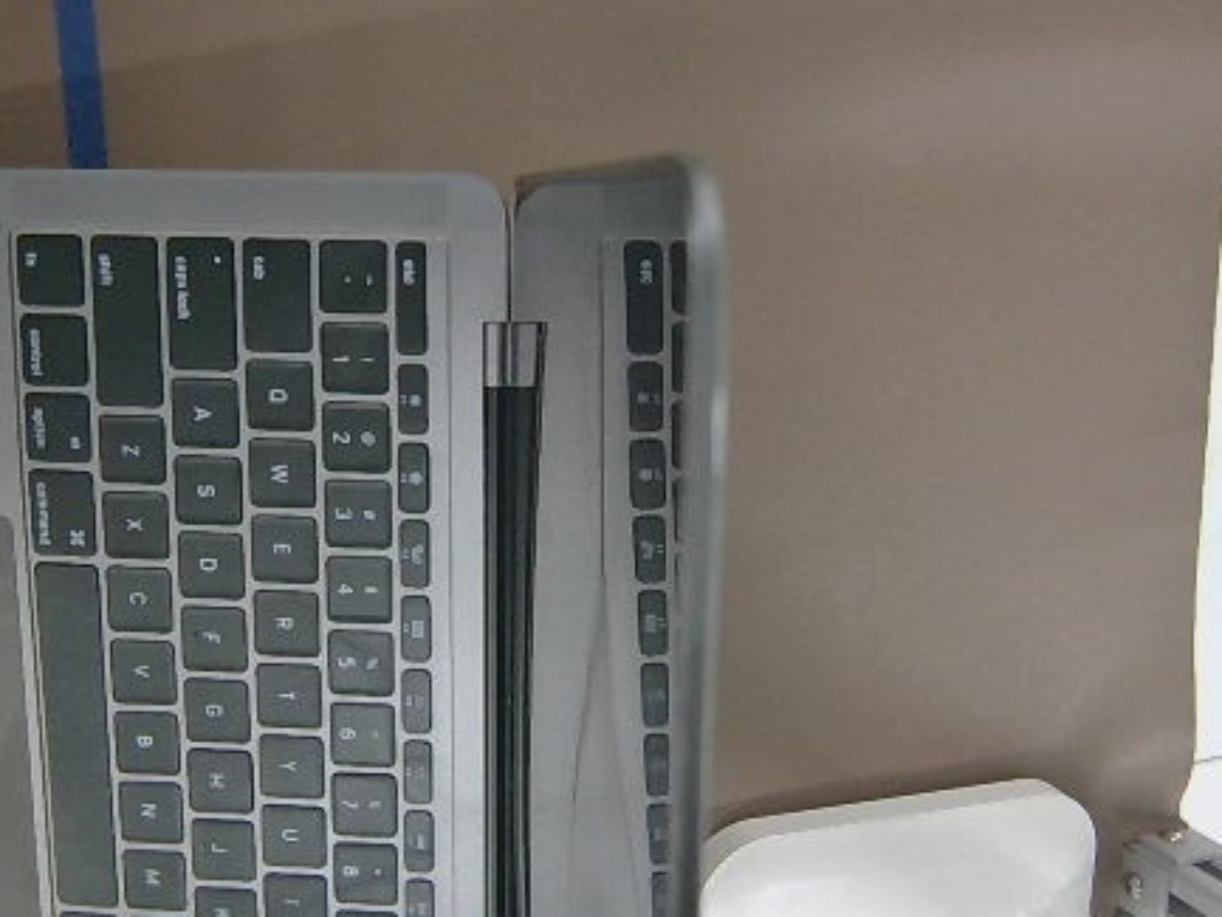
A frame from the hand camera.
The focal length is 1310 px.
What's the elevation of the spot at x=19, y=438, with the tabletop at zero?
2.3 cm

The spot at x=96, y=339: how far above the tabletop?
2.6 cm

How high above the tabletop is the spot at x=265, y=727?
4.4 cm

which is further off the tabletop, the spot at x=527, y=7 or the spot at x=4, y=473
the spot at x=4, y=473

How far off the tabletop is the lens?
38.7 cm

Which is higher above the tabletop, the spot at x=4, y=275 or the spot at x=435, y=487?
the spot at x=435, y=487

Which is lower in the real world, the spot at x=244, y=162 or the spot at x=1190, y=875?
the spot at x=244, y=162

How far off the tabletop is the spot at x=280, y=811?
4.3 cm

